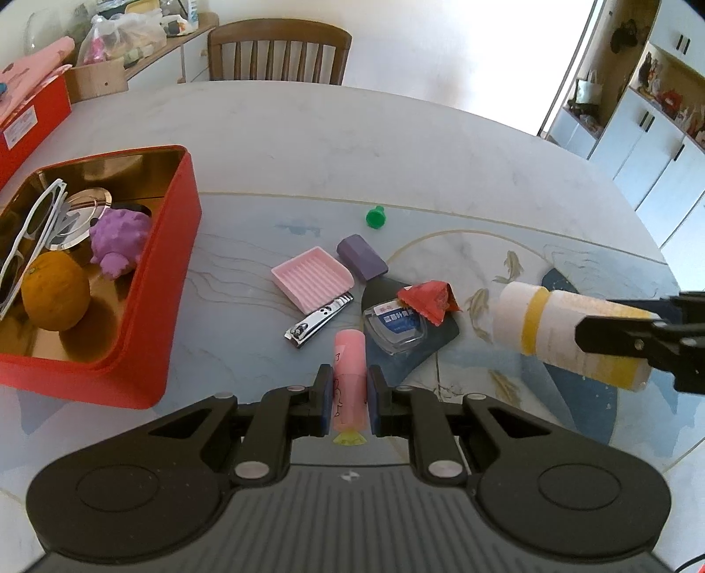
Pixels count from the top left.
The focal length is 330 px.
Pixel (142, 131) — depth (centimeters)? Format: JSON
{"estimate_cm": 33.5}
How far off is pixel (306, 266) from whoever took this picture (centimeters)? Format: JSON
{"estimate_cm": 23.4}
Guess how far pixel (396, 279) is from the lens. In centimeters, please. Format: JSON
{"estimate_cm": 25.1}
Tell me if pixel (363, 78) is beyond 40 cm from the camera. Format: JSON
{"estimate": true}
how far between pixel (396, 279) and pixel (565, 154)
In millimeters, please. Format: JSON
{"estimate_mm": 517}
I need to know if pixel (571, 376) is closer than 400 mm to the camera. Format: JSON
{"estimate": true}
